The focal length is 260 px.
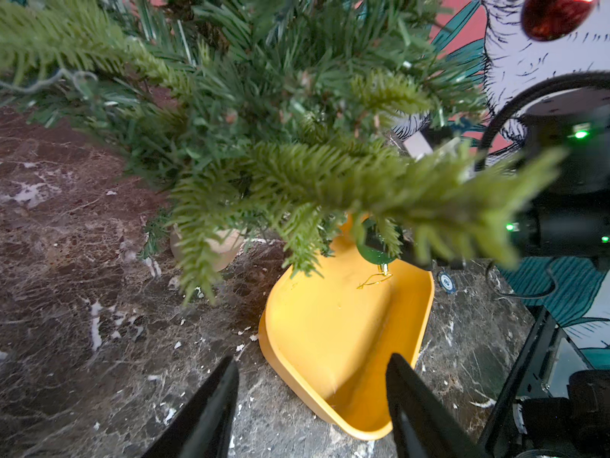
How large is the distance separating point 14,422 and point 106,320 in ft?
0.245

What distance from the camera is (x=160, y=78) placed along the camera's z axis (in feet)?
0.364

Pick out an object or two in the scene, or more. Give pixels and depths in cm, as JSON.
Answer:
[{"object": "small round disc", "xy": [447, 282], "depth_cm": 46.6}, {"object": "yellow tray", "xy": [347, 357], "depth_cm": 31.1}]

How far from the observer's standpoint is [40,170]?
10.66 inches

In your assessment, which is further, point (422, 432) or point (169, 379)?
point (169, 379)

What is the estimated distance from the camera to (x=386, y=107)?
0.080 m

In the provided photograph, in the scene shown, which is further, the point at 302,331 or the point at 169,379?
the point at 302,331

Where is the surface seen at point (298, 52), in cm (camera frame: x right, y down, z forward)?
(-0.3, -6.8, 10.3)

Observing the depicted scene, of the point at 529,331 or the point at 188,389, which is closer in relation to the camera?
the point at 188,389

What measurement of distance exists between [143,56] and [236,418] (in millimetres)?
268

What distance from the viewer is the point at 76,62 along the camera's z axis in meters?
0.087

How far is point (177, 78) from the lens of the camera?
11.4cm

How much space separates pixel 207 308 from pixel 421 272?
0.284m

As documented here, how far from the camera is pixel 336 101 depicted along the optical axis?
8.4 centimetres

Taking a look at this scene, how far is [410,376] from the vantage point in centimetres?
8.0

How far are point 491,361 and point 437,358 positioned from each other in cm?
12.4

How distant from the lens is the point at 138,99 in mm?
103

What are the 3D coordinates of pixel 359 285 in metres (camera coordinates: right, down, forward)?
(0.078, 0.075, 0.369)
